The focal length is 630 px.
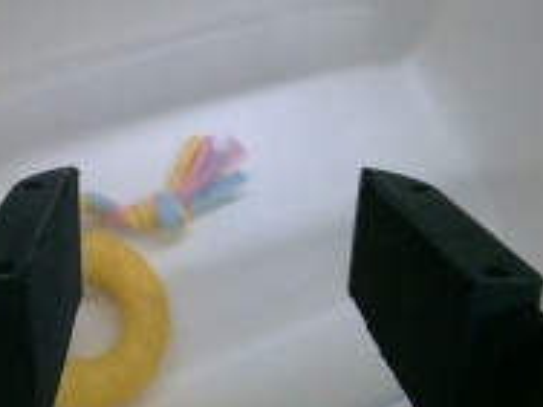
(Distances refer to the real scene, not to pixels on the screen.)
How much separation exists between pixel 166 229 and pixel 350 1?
15.8 cm

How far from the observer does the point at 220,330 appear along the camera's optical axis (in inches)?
10.42

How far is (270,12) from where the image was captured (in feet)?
1.042

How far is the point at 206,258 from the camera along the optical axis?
273 millimetres

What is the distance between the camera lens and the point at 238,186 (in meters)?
0.289

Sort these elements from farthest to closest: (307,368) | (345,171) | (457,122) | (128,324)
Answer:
1. (457,122)
2. (345,171)
3. (307,368)
4. (128,324)

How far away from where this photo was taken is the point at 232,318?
0.268m

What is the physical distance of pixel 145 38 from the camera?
28.8 centimetres

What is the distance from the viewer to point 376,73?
0.333 m

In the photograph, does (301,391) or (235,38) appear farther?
(235,38)

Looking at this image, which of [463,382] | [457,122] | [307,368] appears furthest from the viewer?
[457,122]

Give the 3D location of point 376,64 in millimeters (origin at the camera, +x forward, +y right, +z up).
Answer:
(335, 52, 72)

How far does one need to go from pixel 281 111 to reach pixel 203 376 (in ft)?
0.429

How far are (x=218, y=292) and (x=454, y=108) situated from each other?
15.4 cm

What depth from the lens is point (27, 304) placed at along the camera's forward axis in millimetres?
70

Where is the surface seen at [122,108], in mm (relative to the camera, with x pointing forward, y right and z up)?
(281, -69, 44)

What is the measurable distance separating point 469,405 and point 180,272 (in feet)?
0.652

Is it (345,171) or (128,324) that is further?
(345,171)

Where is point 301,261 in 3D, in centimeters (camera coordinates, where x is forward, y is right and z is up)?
(28.6, 1.2, -2.5)

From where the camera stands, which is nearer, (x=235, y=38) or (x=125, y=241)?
(x=125, y=241)

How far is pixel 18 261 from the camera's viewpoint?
0.235ft

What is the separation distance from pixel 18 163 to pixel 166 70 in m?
0.082

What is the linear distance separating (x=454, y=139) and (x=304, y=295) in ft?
0.377
